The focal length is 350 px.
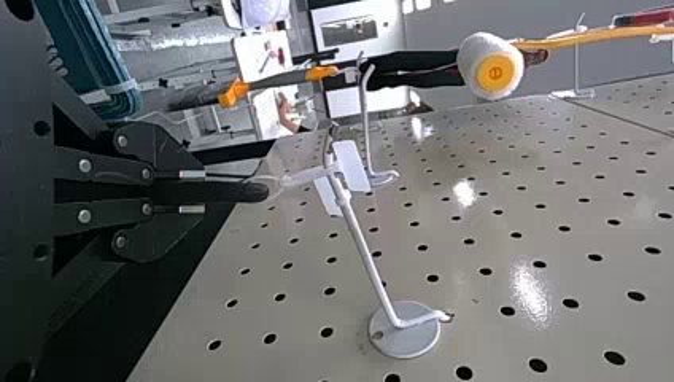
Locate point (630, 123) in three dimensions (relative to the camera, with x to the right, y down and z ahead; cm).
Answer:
(28.8, -6.6, 34.3)

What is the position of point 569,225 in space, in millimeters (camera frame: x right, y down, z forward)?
(140, 22, 211)

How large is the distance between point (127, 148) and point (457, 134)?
35.0 cm

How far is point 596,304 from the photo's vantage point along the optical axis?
15.6 centimetres

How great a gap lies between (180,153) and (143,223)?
0.03 m

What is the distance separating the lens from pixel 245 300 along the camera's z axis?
0.20m

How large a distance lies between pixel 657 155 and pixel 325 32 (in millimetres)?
5391

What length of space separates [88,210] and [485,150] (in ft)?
1.07

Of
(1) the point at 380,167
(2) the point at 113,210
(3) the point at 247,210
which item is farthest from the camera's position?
(1) the point at 380,167

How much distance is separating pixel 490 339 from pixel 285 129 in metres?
1.76

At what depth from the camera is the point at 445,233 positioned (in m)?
0.23

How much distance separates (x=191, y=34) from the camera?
256.6cm

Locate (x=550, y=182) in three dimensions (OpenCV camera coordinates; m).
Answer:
(0.159, -0.005, 0.262)

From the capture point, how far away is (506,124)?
398mm

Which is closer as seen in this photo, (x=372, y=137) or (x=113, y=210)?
(x=113, y=210)

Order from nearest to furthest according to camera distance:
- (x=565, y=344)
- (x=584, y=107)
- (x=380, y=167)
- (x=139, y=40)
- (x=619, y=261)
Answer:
(x=565, y=344), (x=619, y=261), (x=380, y=167), (x=584, y=107), (x=139, y=40)

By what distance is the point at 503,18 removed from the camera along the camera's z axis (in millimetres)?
3682

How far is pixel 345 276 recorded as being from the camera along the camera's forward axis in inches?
8.10

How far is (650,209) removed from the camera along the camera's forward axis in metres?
0.21

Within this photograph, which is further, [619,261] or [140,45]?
[140,45]

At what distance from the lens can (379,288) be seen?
0.15 m

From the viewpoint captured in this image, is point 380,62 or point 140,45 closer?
point 380,62

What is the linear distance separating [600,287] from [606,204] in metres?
0.09
